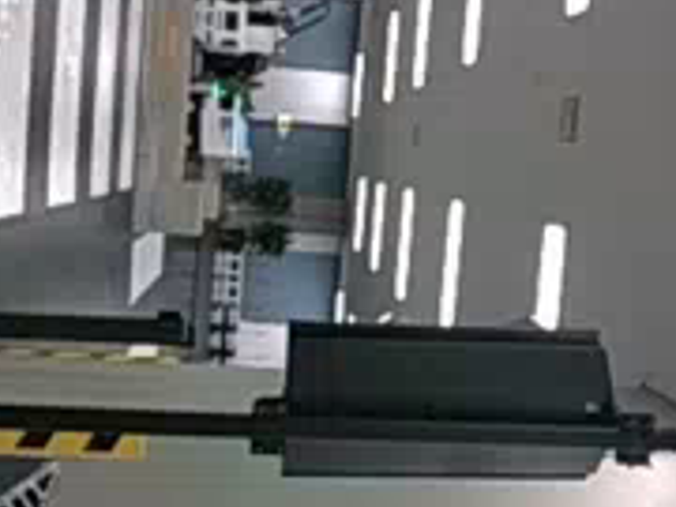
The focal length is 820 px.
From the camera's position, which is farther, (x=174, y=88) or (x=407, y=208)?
(x=407, y=208)

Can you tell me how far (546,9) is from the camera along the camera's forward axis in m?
4.93

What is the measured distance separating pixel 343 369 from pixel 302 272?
398.64 inches

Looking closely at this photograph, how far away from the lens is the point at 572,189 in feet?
14.12

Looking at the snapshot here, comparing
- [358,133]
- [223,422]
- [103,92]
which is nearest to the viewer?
[223,422]

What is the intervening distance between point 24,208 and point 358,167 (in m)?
7.93

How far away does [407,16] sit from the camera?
9.28 meters

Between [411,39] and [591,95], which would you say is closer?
[591,95]

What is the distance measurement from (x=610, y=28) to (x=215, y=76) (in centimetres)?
659.6

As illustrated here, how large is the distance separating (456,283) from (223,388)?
4149mm

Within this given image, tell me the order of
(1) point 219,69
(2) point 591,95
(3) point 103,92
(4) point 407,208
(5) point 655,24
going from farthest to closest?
(1) point 219,69, (4) point 407,208, (3) point 103,92, (2) point 591,95, (5) point 655,24

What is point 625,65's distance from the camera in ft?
12.25

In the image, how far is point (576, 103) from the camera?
4304mm

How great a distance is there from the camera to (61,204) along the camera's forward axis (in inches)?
172.33

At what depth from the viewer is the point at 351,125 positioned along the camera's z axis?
11.74 metres

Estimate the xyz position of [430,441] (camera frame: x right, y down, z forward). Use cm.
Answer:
(18.9, 38.3, 167.4)

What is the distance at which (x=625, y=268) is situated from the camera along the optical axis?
3.60 m

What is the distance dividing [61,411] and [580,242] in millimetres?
3110

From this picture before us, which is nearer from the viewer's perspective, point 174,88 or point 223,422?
point 223,422

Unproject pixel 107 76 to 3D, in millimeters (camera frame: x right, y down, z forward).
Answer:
(-1492, -1148, 5254)

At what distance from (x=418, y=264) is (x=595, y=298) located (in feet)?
12.68

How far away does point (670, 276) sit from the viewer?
10.445 ft

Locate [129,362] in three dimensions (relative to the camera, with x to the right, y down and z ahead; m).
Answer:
(-0.767, 0.400, 3.042)
